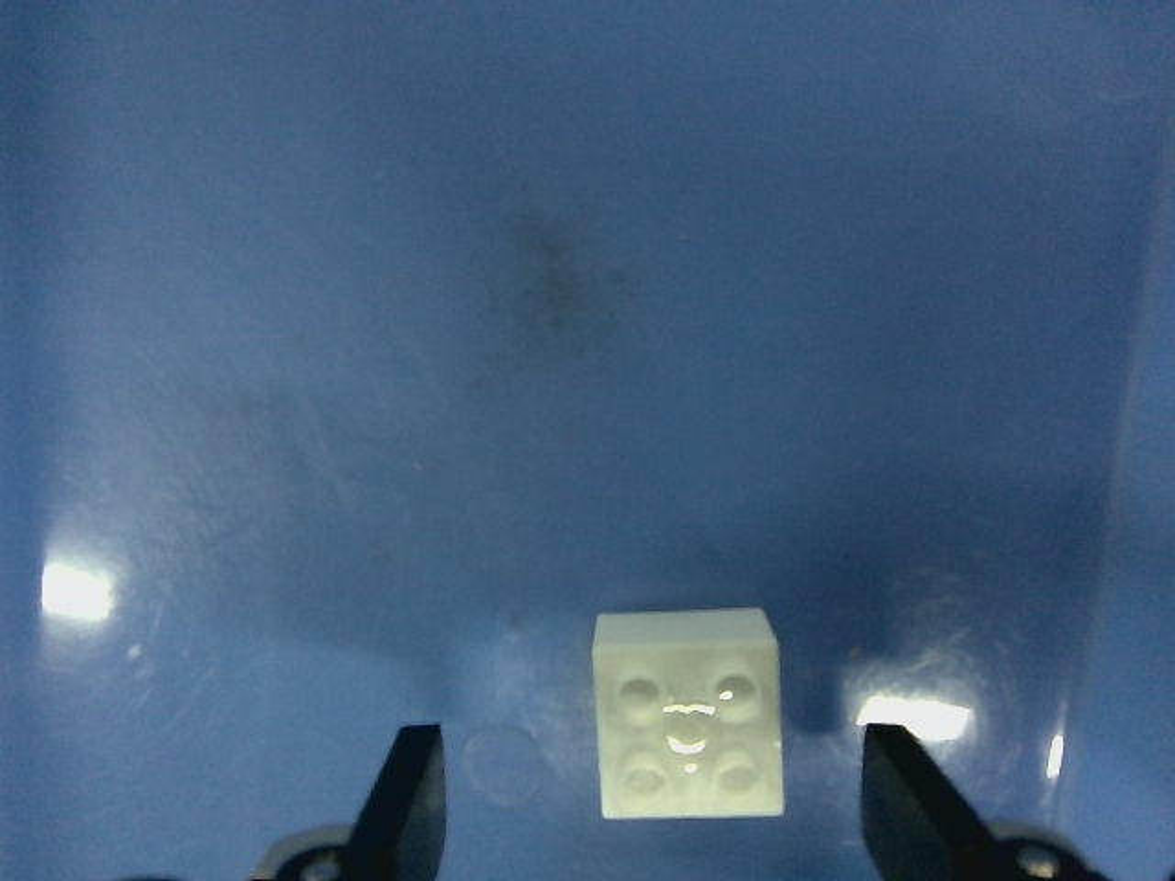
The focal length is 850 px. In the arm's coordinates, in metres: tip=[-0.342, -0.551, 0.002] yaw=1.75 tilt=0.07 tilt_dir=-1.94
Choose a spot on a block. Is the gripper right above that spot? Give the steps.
Block: pixel (689, 711)
Spot straight below the gripper: (658, 749)
Gap right in the image ≈ 0.006 m
Gap up in the image ≈ 0.011 m
Image right, in the arm's axes = (cos(yaw), sin(yaw)) = (cos(1.75), sin(1.75)) = (-0.178, 0.984)
Image up, in the arm's axes = (-sin(yaw), cos(yaw)) = (-0.984, -0.178)
Move = gap right * image right + gap up * image up = 0.006 * (-0.178, 0.984) + 0.011 * (-0.984, -0.178) = (-0.012, 0.004) m
Target = tip + move = (-0.342, -0.551) + (-0.012, 0.004) = (-0.354, -0.547) m
Length of the move = sqrt((-0.012)^2 + 0.004^2) = 0.013 m
Lined up (within 0.02 m)? 0.013 < 0.02, so yes
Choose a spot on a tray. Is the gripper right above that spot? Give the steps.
Tray: pixel (551, 276)
Spot straight below the gripper: (658, 749)
Gap right in the image ≈ -0.018 m
Gap up in the image ≈ 0.089 m
Image right, in the arm's axes = (cos(yaw), sin(yaw)) = (cos(1.75), sin(1.75)) = (-0.178, 0.984)
Image up, in the arm's axes = (-sin(yaw), cos(yaw)) = (-0.984, -0.178)
Move = gap right * image right + gap up * image up = -0.018 * (-0.178, 0.984) + 0.089 * (-0.984, -0.178) = (-0.084, -0.034) m
Target = tip + move = (-0.342, -0.551) + (-0.084, -0.034) = (-0.426, -0.585) m
Length of the move = sqrt((-0.084)^2 + (-0.034)^2) = 0.091 m
Lined up (within 0.02 m)? 0.091 >= 0.02, so no
